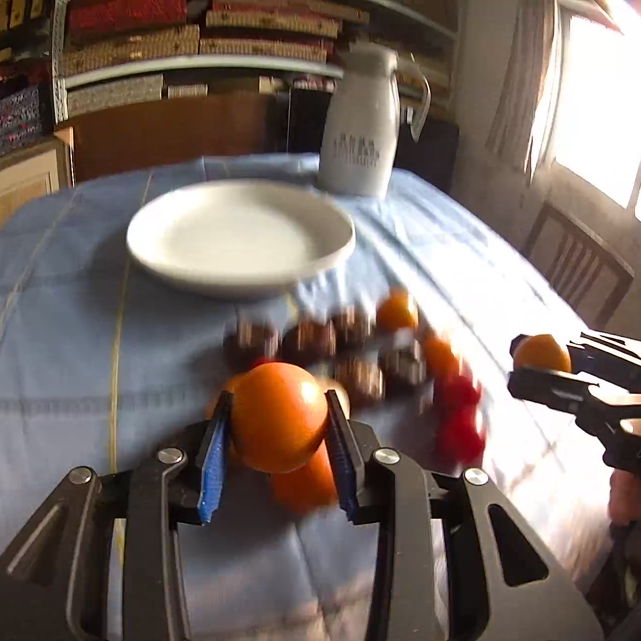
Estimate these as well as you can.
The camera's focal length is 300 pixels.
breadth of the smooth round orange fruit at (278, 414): 0.033 metres.
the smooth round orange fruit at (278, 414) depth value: 0.097 metres.
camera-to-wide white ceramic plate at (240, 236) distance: 0.356 metres.
